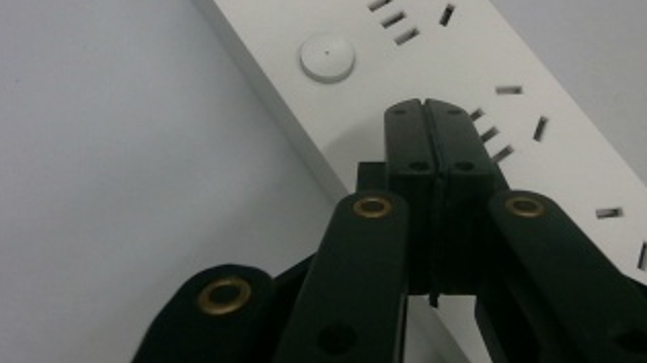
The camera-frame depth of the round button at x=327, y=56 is 12.1 cm.
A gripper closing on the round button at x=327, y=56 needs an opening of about 1.4 cm.
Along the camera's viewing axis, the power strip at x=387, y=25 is 12.9 cm out.
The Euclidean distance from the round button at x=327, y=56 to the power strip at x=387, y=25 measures 2.1 cm.
